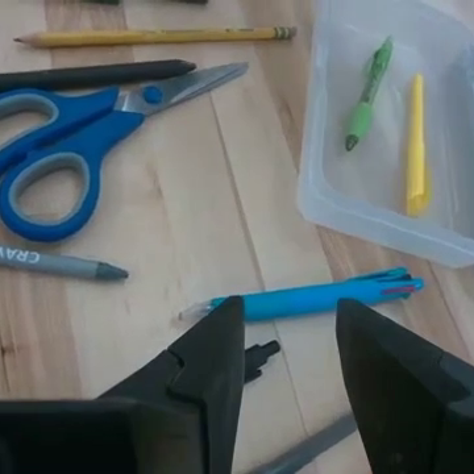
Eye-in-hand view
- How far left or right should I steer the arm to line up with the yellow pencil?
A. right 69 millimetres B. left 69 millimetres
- B. left 69 millimetres
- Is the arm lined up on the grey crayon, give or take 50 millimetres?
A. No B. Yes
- A. No
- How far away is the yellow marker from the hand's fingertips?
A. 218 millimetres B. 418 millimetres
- A. 218 millimetres
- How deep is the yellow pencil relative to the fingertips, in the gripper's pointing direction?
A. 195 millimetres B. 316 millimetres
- A. 195 millimetres
